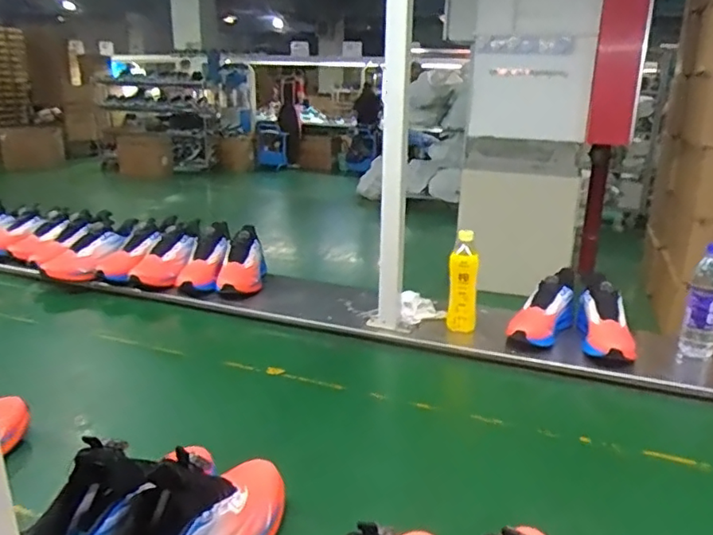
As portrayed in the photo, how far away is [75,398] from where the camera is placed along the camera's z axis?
1.116 meters

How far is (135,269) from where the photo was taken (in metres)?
1.465

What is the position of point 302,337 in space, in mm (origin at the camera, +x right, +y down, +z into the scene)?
(-119, 157, 1270)

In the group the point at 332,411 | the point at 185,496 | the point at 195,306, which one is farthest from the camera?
the point at 195,306

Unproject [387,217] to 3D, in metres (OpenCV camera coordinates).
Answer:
(0.066, -0.102, 1.161)

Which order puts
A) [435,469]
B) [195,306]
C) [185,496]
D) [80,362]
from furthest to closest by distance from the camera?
1. [195,306]
2. [80,362]
3. [435,469]
4. [185,496]

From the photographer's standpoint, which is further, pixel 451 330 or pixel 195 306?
pixel 195 306

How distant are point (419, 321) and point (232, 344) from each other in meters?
0.434

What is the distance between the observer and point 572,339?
3.979ft

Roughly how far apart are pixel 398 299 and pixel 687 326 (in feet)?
1.934

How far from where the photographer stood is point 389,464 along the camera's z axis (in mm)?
879

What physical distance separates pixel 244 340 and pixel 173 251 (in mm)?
340

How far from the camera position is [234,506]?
64.6 centimetres

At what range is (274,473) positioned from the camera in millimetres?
753

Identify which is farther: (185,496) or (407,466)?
(407,466)

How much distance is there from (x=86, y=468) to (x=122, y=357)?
1.824ft

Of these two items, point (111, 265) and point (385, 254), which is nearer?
point (385, 254)

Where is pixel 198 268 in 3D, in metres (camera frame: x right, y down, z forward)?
(-0.388, 0.003, 1.417)

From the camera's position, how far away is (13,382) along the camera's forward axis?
1131 mm

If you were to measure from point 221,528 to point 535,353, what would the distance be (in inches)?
28.26

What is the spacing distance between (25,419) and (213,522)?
0.476 metres

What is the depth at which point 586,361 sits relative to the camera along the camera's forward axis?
109.6 centimetres

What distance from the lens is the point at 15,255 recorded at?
163.9cm
